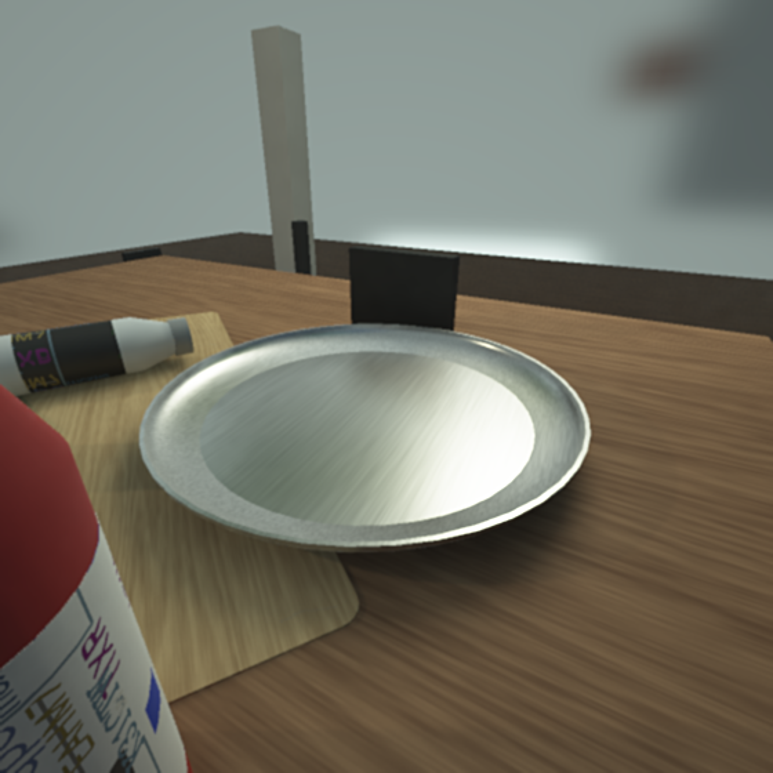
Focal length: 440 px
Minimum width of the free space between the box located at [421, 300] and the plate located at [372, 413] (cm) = 2.1
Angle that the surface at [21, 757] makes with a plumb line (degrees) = 0
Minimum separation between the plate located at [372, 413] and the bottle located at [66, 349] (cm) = 3.8
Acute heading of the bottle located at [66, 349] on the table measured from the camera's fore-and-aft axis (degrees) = 56
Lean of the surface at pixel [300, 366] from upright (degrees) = 89
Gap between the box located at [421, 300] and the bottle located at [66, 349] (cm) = 15.6
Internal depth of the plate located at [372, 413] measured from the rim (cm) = 1.6
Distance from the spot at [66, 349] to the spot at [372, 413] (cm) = 21.9
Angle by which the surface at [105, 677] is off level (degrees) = 90
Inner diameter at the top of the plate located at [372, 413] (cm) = 25.6
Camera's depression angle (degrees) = 26
